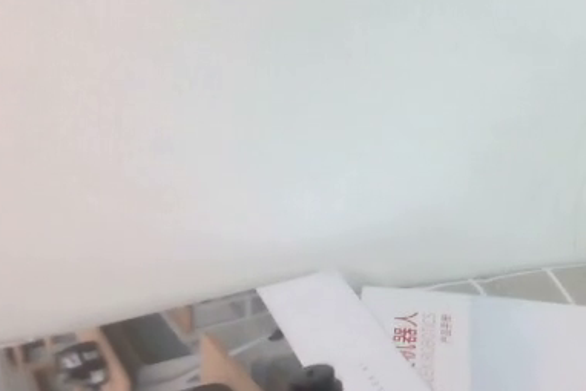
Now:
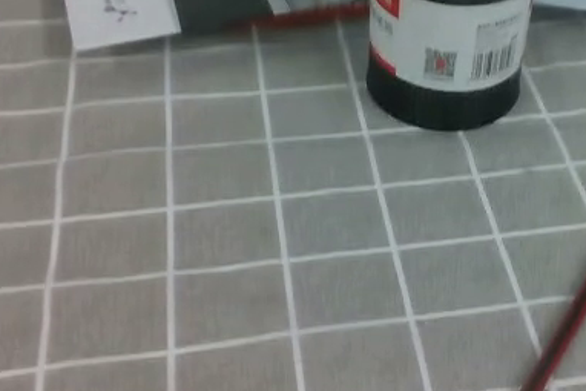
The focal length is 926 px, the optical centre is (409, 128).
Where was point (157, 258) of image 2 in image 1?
out of view
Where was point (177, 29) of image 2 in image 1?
out of view
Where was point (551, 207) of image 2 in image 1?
out of view
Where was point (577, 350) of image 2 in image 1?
out of view
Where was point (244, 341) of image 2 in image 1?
out of view
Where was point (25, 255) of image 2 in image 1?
out of view
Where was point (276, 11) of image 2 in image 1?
out of view
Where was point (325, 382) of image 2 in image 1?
out of view
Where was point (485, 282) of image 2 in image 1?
out of view
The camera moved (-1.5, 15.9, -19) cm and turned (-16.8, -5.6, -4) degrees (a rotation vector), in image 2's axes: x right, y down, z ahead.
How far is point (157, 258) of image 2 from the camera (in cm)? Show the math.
Same point in image 1: out of view, so can't triangulate
Estimated depth ≈ 41.2 cm
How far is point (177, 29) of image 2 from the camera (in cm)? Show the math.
Same point in image 1: out of view, so can't triangulate
Estimated depth ≈ 50.4 cm
